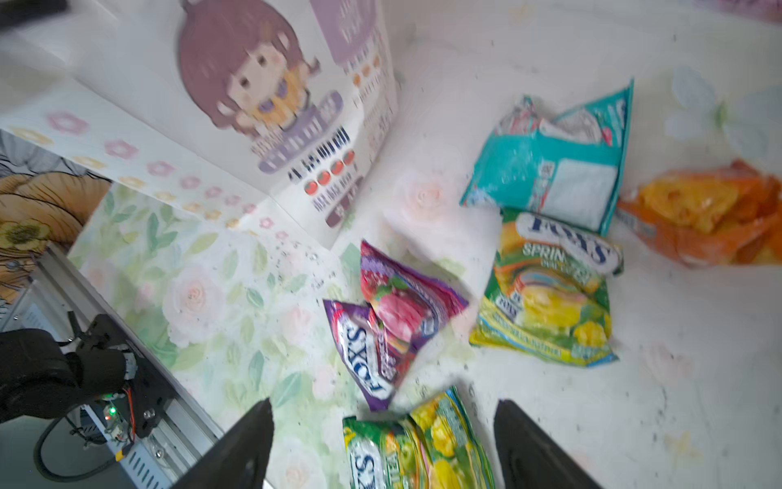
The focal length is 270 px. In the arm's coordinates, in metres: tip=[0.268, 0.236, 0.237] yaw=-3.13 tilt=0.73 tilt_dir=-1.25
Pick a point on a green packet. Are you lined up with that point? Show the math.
Green packet: pixel (425, 450)
Where the gripper would land if lowered vertically: (433, 351)
Error right in the picture ~ -0.008 m
Error up in the picture ~ -0.083 m
Picture right, in the arm's axes = (cos(yaw), sin(yaw)) = (cos(-3.13), sin(-3.13)) = (-1.000, -0.012)
Picture up, in the arm's axes = (-sin(yaw), cos(yaw)) = (0.012, -1.000)
Move = error right * picture right + error up * picture up = -0.008 * (-1.000, -0.012) + (-0.083) * (0.012, -1.000) = (0.007, 0.083) m
Target = tip + move = (0.268, 0.236) + (0.007, 0.083) = (0.275, 0.319) m
Length of the move = sqrt(0.007**2 + 0.083**2) = 0.083 m
Lined up (within 0.02 m)? 0.083 >= 0.02, so no
